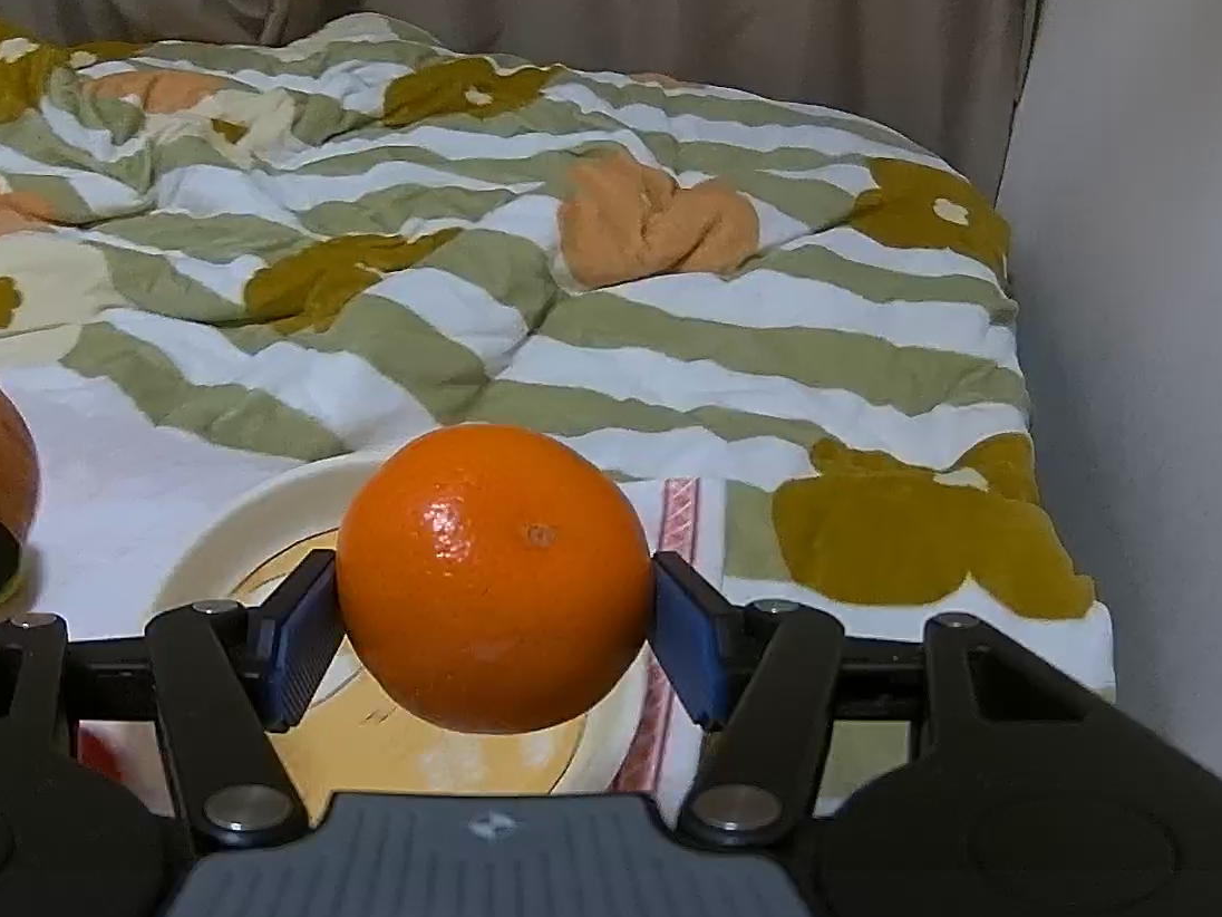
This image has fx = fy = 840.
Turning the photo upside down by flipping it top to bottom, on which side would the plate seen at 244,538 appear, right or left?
Left
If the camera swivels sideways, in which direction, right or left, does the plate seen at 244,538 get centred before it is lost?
Left
